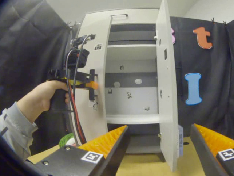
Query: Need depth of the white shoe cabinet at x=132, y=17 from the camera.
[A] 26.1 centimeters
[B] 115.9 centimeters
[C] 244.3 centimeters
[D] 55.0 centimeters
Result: [D] 55.0 centimeters
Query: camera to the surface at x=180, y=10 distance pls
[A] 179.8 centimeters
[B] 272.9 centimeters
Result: [A] 179.8 centimeters
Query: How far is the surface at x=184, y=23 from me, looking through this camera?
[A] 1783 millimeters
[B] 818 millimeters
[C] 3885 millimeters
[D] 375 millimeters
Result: [B] 818 millimeters
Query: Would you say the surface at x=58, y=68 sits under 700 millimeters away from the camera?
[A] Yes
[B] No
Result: [B] No
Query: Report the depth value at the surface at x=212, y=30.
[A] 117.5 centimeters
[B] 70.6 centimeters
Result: [B] 70.6 centimeters
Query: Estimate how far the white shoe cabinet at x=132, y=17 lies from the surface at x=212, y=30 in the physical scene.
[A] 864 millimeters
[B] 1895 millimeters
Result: [A] 864 millimeters
